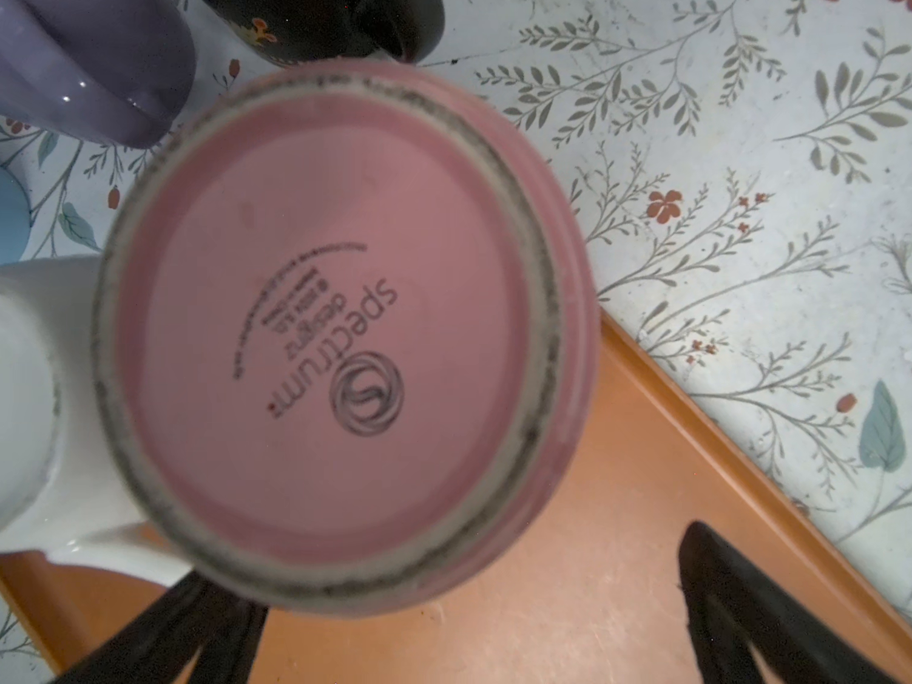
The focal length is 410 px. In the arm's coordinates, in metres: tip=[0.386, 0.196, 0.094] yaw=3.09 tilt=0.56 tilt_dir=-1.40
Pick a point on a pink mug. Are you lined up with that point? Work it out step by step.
Pink mug: at (344, 334)
Going straight down, the gripper lands at: (499, 452)
Gap right in the picture ≈ -0.014 m
Gap up in the picture ≈ 0.044 m
Picture right, in the arm's axes = (cos(yaw), sin(yaw)) = (cos(3.09), sin(3.09)) = (-0.999, 0.052)
Picture up, in the arm's axes = (-sin(yaw), cos(yaw)) = (-0.052, -0.999)
Move = gap right * picture right + gap up * picture up = -0.014 * (-0.999, 0.052) + 0.044 * (-0.052, -0.999) = (0.012, -0.045) m
Target = tip + move = (0.386, 0.196) + (0.012, -0.045) = (0.398, 0.151) m
Distance to move = sqrt(0.012^2 + (-0.045)^2) = 0.047 m
Lined up (within 0.02 m)? 0.047 >= 0.02, so no
